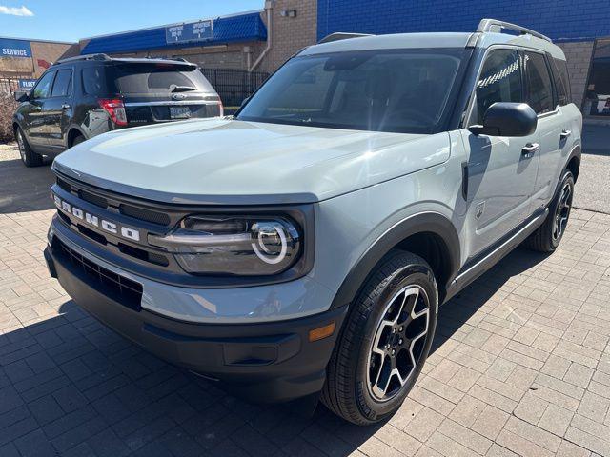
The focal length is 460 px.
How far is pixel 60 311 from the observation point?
356 centimetres

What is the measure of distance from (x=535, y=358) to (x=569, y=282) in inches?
60.6

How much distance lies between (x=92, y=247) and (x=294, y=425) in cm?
139

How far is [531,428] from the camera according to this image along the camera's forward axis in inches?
95.9

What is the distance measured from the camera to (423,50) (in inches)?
122

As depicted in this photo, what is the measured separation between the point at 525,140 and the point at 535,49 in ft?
3.43

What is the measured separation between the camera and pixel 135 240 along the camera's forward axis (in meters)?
2.00

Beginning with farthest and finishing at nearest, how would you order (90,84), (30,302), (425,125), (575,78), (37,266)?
(575,78)
(90,84)
(37,266)
(30,302)
(425,125)

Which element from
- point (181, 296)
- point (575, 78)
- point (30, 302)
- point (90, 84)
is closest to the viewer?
point (181, 296)

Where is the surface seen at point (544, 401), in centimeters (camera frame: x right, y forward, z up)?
(137, 265, -99)

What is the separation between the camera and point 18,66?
1547 inches

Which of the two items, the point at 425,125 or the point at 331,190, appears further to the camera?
the point at 425,125

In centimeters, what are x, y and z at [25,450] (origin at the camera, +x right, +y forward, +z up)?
(-136, 225, -108)

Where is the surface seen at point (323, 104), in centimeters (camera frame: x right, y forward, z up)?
(13, 329, 88)

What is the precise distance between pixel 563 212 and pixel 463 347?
9.21 feet

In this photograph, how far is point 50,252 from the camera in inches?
107

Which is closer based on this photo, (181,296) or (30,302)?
(181,296)

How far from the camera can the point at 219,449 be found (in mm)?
2281

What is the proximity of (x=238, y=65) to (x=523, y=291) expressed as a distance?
23.6 meters

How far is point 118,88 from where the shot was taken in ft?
21.0

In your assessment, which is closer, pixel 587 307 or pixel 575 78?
pixel 587 307

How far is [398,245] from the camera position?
248cm

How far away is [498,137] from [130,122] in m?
5.06
